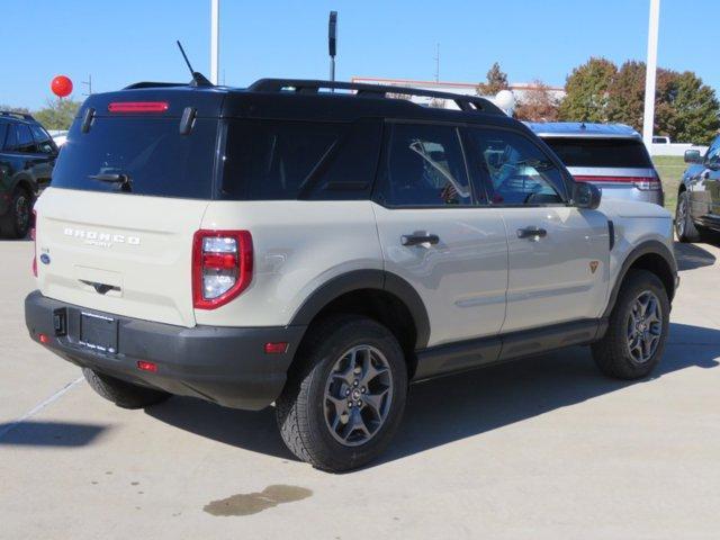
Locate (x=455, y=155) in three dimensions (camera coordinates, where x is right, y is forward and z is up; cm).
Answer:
(55, 521, 66)

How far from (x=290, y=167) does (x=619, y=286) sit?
112 inches

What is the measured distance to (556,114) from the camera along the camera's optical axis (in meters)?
73.1

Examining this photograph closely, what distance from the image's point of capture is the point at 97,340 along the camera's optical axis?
448 centimetres

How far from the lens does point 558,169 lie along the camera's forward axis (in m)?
5.86

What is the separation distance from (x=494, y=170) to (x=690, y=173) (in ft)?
32.3

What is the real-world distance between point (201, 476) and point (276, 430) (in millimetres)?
799

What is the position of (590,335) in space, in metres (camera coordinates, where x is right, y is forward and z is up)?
(1.53, 6.02, -0.44)

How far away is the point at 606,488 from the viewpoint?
14.8 ft

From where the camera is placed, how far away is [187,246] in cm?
409

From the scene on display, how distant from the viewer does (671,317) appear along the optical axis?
885 centimetres

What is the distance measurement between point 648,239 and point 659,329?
72 centimetres

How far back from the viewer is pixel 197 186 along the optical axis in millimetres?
4211

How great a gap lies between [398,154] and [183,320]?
1.52 m

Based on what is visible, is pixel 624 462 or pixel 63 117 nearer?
pixel 624 462

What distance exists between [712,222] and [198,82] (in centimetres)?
1015

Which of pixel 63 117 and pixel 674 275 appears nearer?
pixel 674 275

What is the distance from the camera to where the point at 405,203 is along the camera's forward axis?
485 centimetres

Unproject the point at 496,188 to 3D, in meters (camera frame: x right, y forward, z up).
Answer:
(0.82, 5.43, 0.49)

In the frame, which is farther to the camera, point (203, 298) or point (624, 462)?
point (624, 462)

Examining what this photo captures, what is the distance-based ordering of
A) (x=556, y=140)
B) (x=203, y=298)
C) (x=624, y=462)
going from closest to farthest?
(x=203, y=298)
(x=624, y=462)
(x=556, y=140)

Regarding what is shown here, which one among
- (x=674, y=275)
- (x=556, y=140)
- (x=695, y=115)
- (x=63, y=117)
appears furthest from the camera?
(x=695, y=115)

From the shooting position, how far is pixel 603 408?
5.88m
